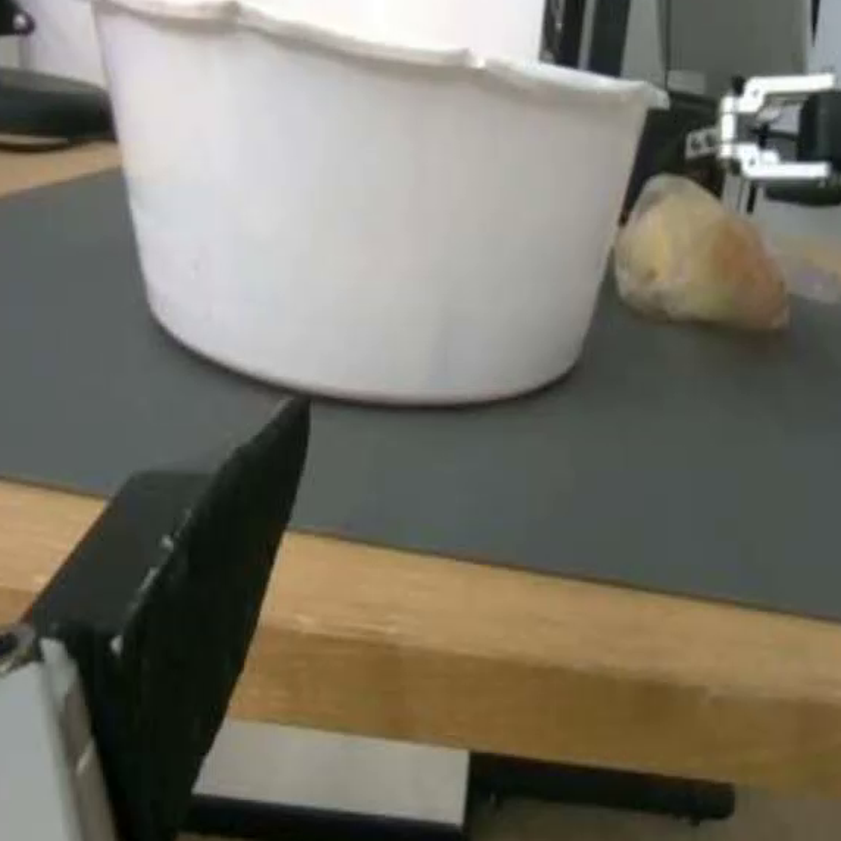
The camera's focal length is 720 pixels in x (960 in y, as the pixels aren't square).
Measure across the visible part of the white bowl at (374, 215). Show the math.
True size: about 18.3 cm
Edge pixels: (123, 164), (604, 263)
Size in pixels = sqrt((604 - 123)^2 + (263 - 164)^2) = 491 px
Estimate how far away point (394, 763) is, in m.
1.160
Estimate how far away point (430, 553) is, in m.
0.210
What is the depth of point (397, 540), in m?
0.211
